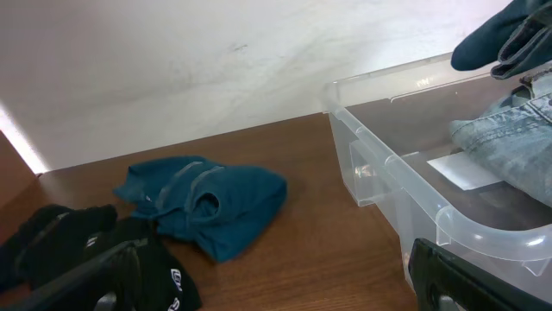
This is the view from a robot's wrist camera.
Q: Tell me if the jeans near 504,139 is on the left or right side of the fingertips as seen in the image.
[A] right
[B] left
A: [A]
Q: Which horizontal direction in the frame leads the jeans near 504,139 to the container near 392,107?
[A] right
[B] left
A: [B]
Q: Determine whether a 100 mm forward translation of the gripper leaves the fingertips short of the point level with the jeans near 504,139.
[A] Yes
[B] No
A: [A]
